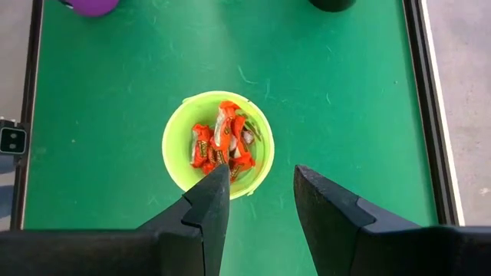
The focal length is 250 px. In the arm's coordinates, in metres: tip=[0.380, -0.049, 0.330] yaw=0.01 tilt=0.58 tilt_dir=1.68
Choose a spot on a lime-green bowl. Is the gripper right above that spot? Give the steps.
Lime-green bowl: pixel (196, 111)
Going straight down, the gripper lands at: (263, 189)
Gap right in the picture ≈ -0.098 m
Gap up in the picture ≈ 0.113 m
Picture right, in the arm's axes = (cos(yaw), sin(yaw)) = (cos(0.01), sin(0.01)) = (1.000, 0.010)
Picture up, in the arm's axes = (-sin(yaw), cos(yaw)) = (-0.010, 1.000)
Move = gap right × picture right + gap up × picture up = -0.098 × (1.000, 0.010) + 0.113 × (-0.010, 1.000) = (-0.099, 0.112) m
Target = tip + move = (0.380, -0.049) + (-0.099, 0.112) = (0.281, 0.063) m
Length of the move = √((-0.099)² + 0.112²) = 0.149 m
Lined up (within 0.02 m)? 0.149 ≥ 0.02, so no
